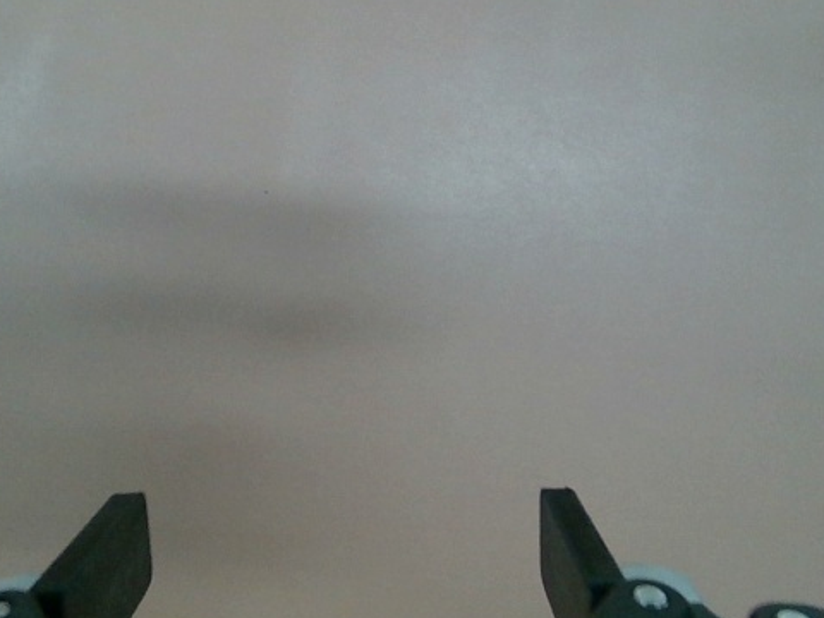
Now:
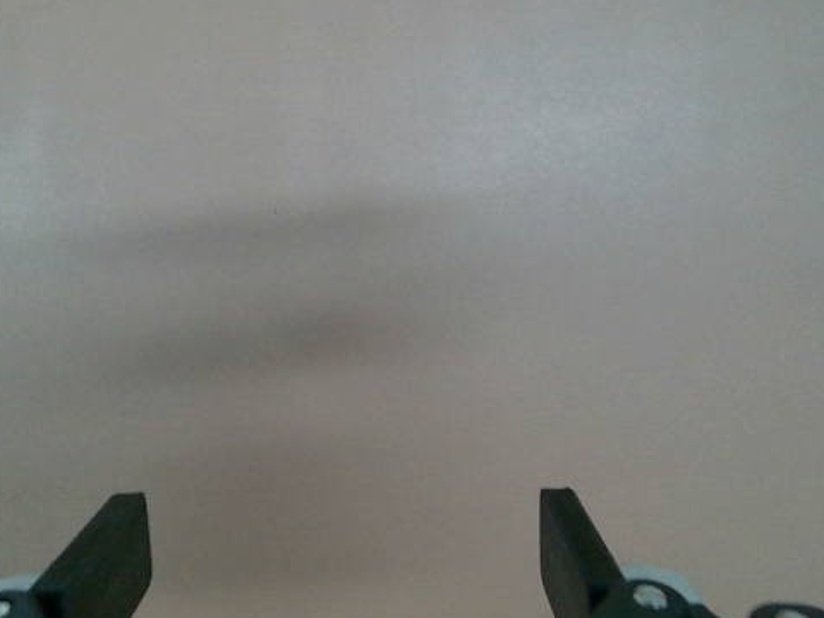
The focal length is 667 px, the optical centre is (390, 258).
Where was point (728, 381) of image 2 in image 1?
[663, 433]
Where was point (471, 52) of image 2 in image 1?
[483, 76]
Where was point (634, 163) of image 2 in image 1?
[615, 212]
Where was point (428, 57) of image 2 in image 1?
[442, 73]
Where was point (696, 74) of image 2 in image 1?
[687, 140]
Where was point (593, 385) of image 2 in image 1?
[537, 414]
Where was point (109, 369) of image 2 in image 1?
[67, 315]
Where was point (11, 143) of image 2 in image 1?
[12, 71]
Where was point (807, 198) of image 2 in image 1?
[766, 275]
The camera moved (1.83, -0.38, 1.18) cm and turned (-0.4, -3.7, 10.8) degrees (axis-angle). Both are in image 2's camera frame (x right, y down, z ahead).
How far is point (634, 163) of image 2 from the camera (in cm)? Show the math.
In image 1: (615, 212)
Lens distortion: small
With the camera's turn undone = (615, 212) rotated by (0.4, 3.7, -10.8) degrees = (651, 160)
Shift in x = 651 - 634 = 17 px
Pixels from centre = 651 - 390 = 261 px
Depth = (focal length * move right - pixels from centre * move ahead) / shift = (667 * 1.83 - 261 * 1.18) / 17 = (1220.61 - 307.98) / 17 = 912.63 / 17 = 53.7 cm
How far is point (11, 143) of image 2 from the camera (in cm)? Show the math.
In image 1: (12, 71)
Lens distortion: small
With the camera's turn undone = (12, 71) rotated by (0.4, 3.7, -10.8) degrees = (39, 140)
Shift in x = 39 - 11 = 28 px
Pixels from centre = 39 - 390 = -351 px
Depth = (focal length * move right - pixels from centre * move ahead) / shift = (667 * 1.83 - (-351) * 1.18) / 28 = (1220.61 - (-414.18)) / 28 = 1634.79 / 28 = 58.4 cm
